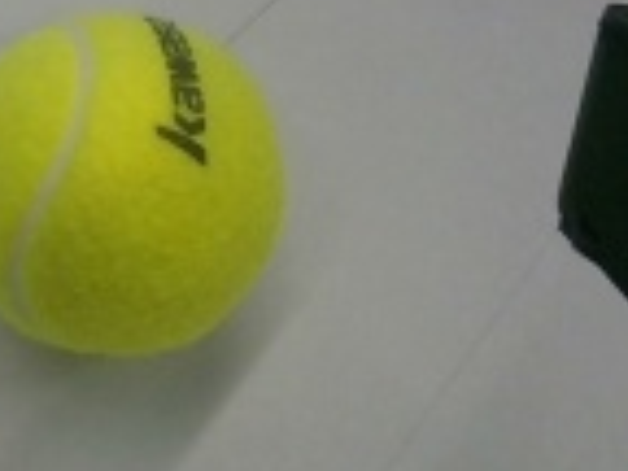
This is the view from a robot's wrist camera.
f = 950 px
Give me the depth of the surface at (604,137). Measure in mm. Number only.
97
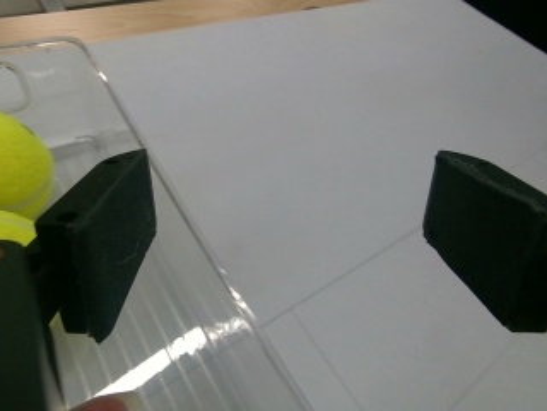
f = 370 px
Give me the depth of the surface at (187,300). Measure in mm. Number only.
206
